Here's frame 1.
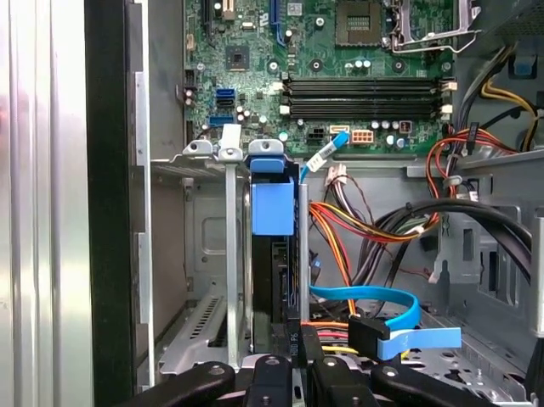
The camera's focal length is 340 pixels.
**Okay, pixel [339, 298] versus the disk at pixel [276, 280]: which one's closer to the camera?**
The disk at pixel [276, 280] is in front.

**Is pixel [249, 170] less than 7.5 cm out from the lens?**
no

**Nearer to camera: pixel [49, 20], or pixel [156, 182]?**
That would be pixel [156, 182].

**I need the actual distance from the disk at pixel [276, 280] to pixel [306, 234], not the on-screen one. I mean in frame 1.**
About 2.9 cm apart.

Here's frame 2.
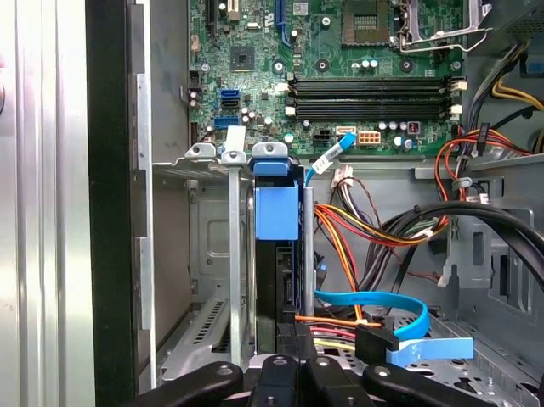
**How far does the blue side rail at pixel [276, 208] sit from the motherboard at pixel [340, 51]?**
Just about 20.1 cm.

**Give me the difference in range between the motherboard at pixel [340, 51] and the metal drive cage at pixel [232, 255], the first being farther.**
I'd say 12.7 cm.

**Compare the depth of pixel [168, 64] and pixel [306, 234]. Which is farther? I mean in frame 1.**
Farther: pixel [168, 64]

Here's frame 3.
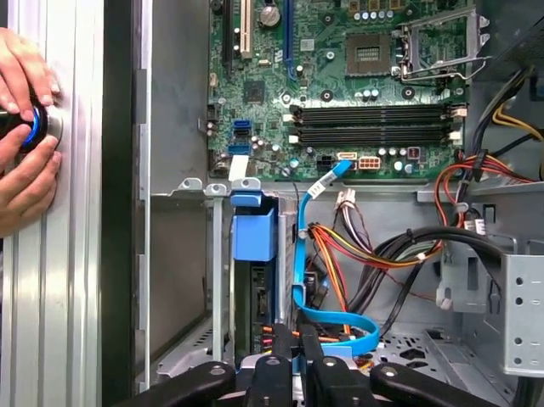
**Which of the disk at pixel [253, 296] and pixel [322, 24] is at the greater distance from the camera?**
The more distant is pixel [322, 24].

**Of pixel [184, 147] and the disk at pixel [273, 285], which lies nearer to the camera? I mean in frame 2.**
The disk at pixel [273, 285], I think.

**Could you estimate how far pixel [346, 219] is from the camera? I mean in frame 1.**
It's roughly 25.7 cm from the lens.

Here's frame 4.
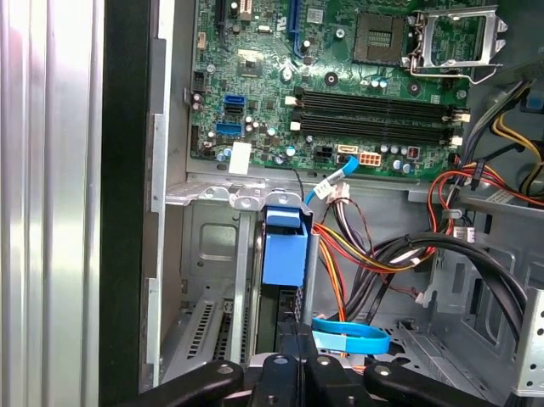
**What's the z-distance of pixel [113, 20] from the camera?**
That's 13.7 cm.

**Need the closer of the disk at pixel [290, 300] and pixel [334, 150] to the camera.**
The nearer one is the disk at pixel [290, 300].

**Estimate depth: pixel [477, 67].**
27.6 cm.

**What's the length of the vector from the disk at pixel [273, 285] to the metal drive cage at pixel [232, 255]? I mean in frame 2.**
About 2.6 cm apart.

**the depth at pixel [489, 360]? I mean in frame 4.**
Its depth is about 24.8 cm.

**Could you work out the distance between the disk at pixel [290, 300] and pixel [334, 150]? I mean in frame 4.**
My estimate is 16.4 cm.

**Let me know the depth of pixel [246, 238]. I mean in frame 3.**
It's about 19.5 cm away.

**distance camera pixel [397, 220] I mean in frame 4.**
Maybe 32.4 cm.

